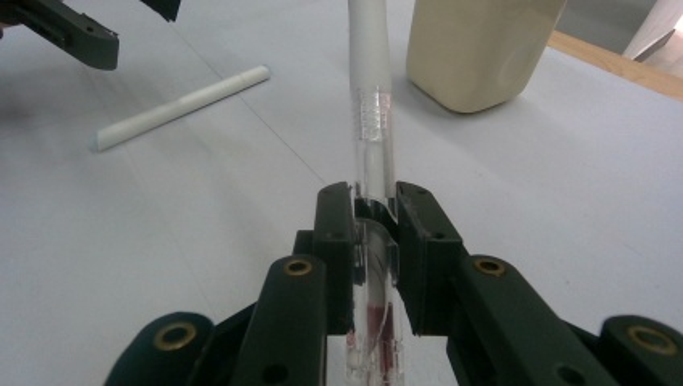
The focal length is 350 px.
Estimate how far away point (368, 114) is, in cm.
10.0
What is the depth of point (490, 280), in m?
0.066
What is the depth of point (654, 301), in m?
0.174
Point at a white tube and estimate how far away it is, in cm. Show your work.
Pixel: (134, 126)
Endpoints: (95, 142), (269, 72)
Apparent size = sqrt((269 - 95)^2 + (142 - 72)^2) = 188 px
Actual size: about 13.9 cm
Distance from the camera = focal length * actual size / apparent size = 350 * 13.9 / 188 = 25.9 cm
